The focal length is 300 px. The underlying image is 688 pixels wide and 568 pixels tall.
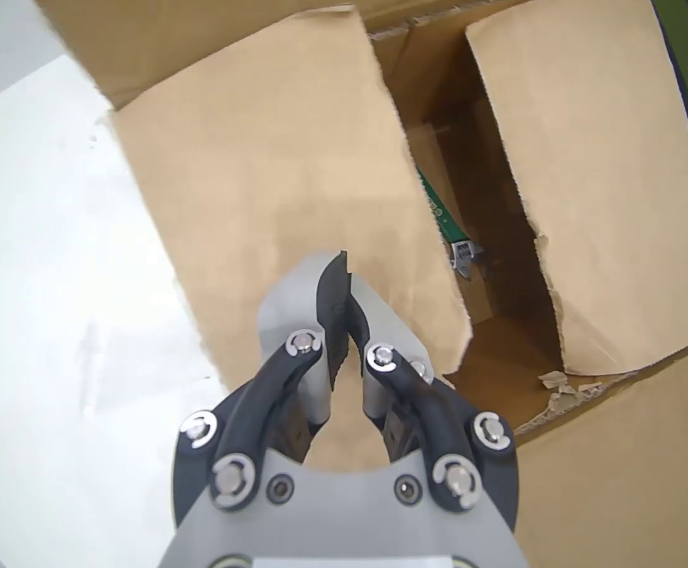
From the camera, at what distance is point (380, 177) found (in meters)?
0.15

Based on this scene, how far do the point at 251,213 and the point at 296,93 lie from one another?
6.1 centimetres

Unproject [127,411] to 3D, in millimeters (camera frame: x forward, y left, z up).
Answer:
(302, 222, -131)

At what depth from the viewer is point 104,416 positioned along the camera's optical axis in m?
0.30

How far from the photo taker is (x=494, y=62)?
14.7 cm

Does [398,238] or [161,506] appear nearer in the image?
[398,238]

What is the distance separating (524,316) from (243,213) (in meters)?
0.28

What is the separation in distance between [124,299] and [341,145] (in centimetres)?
27.5

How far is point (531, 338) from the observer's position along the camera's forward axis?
0.25m

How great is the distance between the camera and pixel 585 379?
18.2cm

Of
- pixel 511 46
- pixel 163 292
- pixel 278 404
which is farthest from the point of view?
pixel 163 292

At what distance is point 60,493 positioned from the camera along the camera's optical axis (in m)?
0.30

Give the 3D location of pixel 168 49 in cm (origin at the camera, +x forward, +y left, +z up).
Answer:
(12.2, 7.7, 10.2)

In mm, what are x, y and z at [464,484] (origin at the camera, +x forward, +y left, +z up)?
(57, -23, -39)

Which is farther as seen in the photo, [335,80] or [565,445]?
[565,445]

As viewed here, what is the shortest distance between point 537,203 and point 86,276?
1.255ft

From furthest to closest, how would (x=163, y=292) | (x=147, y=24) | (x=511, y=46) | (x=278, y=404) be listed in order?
(x=163, y=292)
(x=511, y=46)
(x=147, y=24)
(x=278, y=404)

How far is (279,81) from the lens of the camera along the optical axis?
138 millimetres

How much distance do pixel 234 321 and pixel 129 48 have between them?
0.13 m

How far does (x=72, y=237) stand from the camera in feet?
0.93

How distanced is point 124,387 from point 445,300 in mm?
327

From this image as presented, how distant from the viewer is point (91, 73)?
11.8 cm

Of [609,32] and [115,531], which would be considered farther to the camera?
[115,531]
